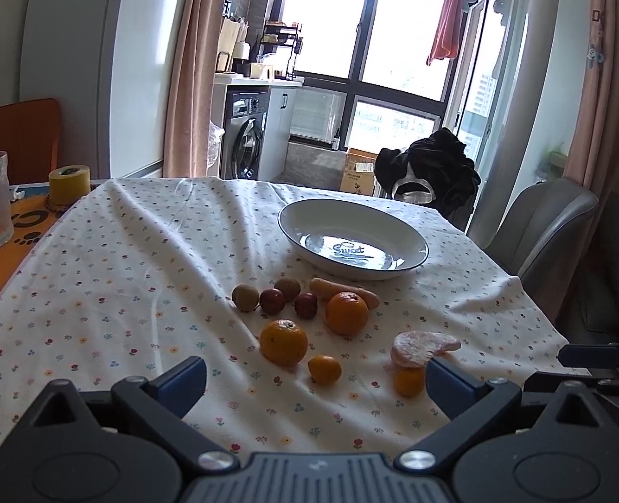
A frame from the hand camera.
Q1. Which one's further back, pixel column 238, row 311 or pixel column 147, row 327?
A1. Pixel column 238, row 311

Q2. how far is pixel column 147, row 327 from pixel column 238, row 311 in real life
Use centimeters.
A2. 9.3 centimetres

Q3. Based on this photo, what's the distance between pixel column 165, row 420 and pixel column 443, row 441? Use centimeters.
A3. 6.4 centimetres

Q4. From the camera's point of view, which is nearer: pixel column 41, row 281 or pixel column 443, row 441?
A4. Pixel column 443, row 441

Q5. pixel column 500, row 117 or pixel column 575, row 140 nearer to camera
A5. Pixel column 575, row 140

